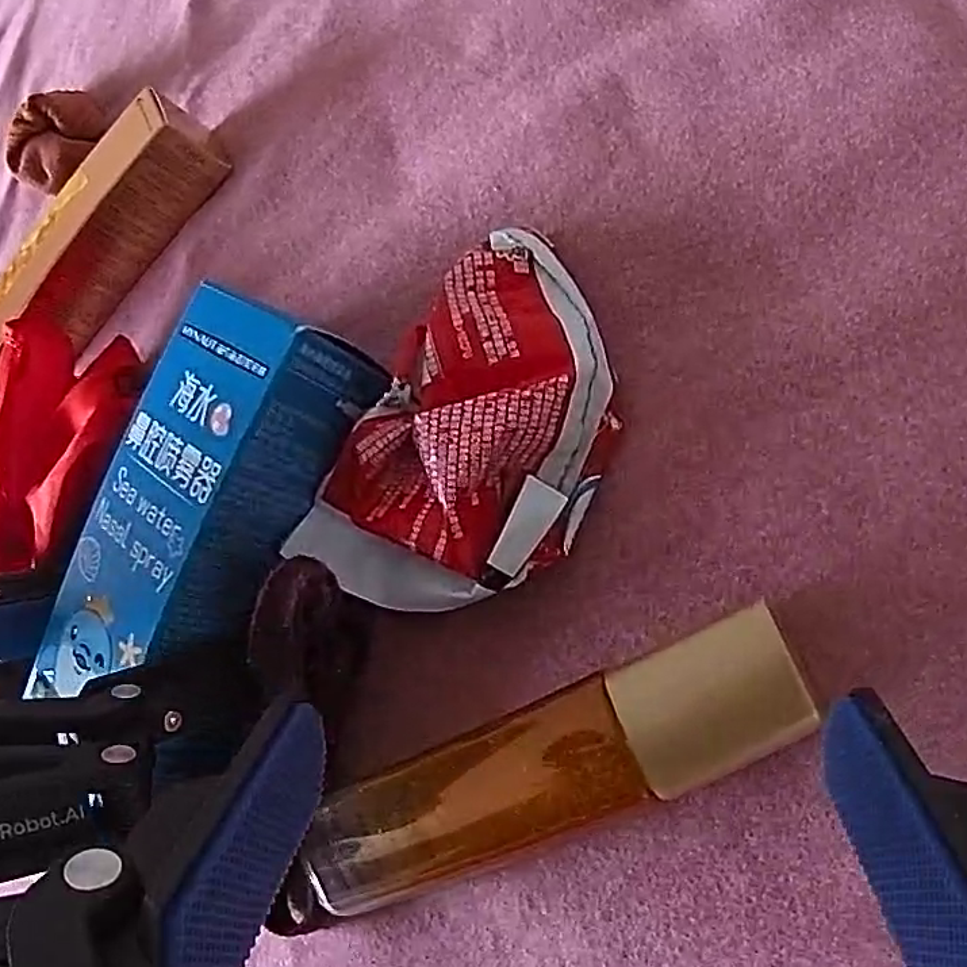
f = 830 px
Could you check which is nearer to the camera, the matte gold cap or the tan box?
Answer: Between the tan box and the matte gold cap, the nearer to the camera turns out to be the matte gold cap.
To grasp the matte gold cap, what opening width is needed?
Answer: Side to side, the width of the matte gold cap is about 3.5 cm.
